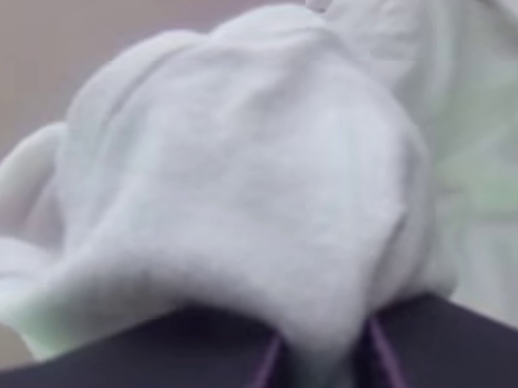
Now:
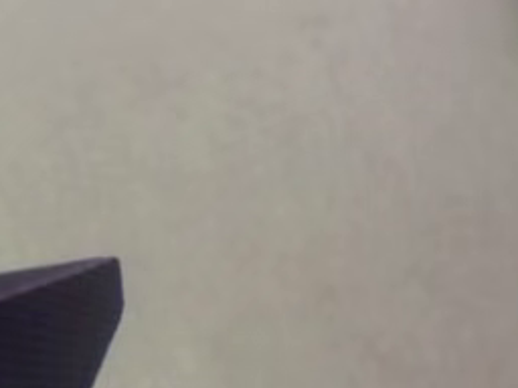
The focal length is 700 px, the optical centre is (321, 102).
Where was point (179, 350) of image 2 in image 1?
out of view
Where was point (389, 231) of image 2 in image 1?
out of view
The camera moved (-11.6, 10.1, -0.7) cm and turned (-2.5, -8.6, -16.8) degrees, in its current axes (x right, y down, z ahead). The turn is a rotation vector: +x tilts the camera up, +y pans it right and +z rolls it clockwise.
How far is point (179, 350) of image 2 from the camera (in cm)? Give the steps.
Same point in image 1: out of view, so can't triangulate
Depth by eye ≈ 22.9 cm
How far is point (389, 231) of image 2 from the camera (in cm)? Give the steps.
Same point in image 1: out of view, so can't triangulate
Depth by eye ≈ 26.6 cm
